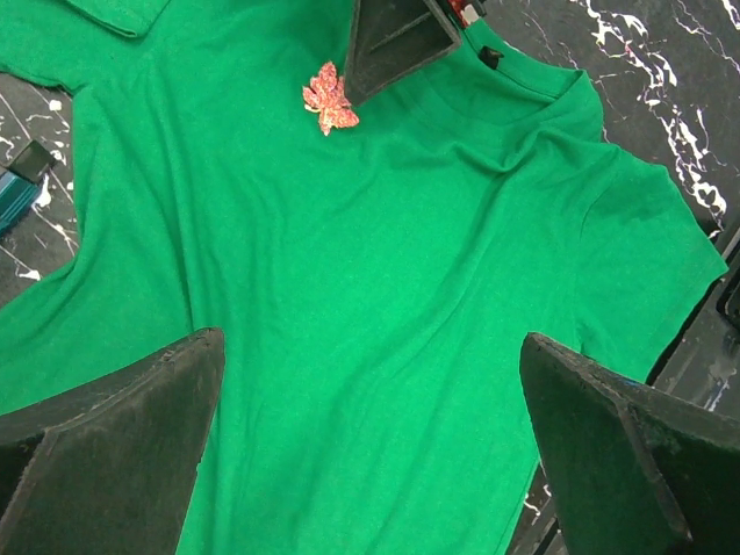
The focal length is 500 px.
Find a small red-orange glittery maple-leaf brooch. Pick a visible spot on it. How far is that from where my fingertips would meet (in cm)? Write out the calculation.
Where the fingertips would meet: pixel (369, 341), depth ≈ 14.9 cm
Small red-orange glittery maple-leaf brooch: pixel (327, 101), depth ≈ 34.2 cm
Ahead = object depth − fingertip depth = 34.2 − 14.9 = 19.3 cm
Right of the fingertips ≈ -3.2 cm
Down from the fingertips ≈ -14.0 cm
Distance = √(ahead² + right² + down²) = √(19.3² + (-3.2)² + (-14.0)²) = 24.1 cm
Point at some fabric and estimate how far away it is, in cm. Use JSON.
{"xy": [378, 246], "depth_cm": 35.6}
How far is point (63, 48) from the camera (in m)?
0.293
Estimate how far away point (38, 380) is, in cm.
28.5
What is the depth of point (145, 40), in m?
0.309
